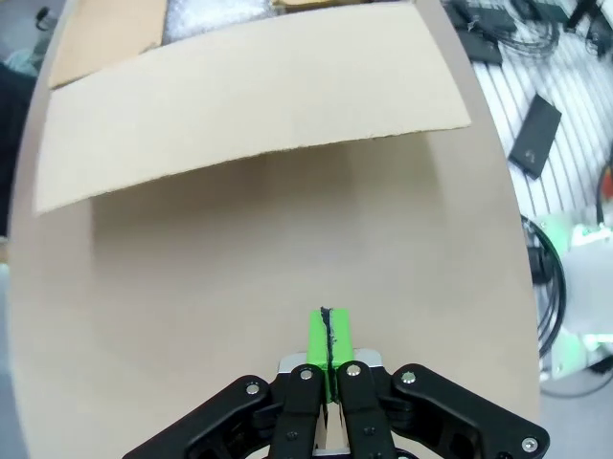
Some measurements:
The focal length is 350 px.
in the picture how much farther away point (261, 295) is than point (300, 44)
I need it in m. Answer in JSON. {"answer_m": 0.077}
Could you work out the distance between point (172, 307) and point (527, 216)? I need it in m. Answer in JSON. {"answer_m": 0.477}
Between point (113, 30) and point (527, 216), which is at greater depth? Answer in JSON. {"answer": "point (527, 216)"}
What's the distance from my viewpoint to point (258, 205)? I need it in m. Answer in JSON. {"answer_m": 0.317}
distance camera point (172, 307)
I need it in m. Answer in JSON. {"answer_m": 0.304}
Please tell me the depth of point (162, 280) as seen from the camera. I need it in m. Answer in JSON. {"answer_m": 0.310}
